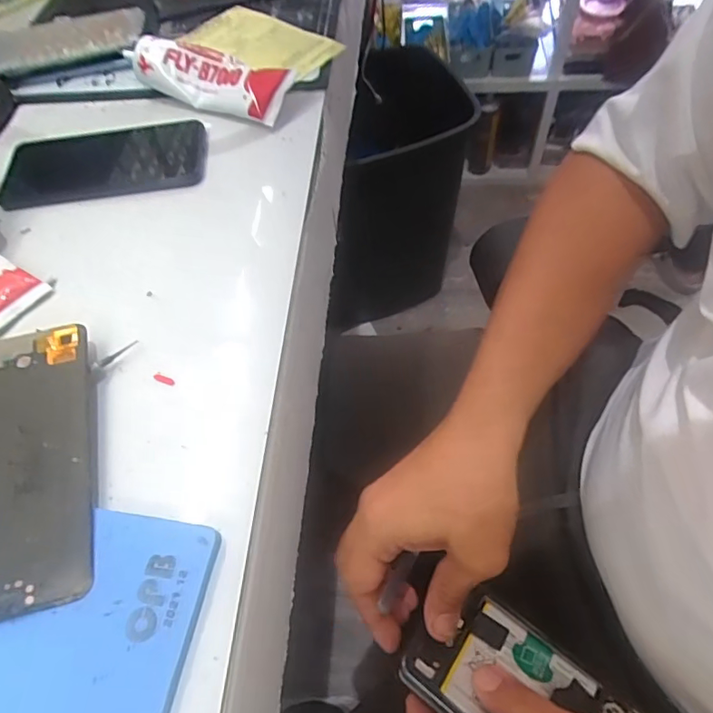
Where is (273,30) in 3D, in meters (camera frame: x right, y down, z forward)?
(-0.085, -0.333, 0.524)

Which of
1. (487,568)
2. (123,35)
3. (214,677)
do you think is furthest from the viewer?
(123,35)

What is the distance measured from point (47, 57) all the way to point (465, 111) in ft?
2.94

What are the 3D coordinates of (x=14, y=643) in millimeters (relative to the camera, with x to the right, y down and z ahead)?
(-154, 130, 232)

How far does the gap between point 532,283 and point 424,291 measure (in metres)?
1.00

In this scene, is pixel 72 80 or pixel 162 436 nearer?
pixel 162 436

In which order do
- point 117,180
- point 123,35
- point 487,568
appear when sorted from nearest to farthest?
point 487,568
point 117,180
point 123,35

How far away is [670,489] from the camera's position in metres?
0.28

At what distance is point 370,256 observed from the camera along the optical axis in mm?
1157

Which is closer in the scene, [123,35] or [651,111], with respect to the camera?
[651,111]

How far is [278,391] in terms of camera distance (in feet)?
1.02

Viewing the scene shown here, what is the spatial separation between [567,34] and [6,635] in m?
1.40

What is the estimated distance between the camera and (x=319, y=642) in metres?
0.90

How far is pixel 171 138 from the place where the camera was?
431mm

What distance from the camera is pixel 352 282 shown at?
1.23m

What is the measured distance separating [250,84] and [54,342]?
0.27 metres

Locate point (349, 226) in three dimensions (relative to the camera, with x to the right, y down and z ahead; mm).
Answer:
(-14, -266, 1047)

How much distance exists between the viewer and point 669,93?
292mm

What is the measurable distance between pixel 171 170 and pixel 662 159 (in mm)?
357

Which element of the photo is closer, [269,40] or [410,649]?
[410,649]

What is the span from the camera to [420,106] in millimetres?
1071

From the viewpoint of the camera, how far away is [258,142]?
0.42 m

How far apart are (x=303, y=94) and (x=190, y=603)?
1.332ft
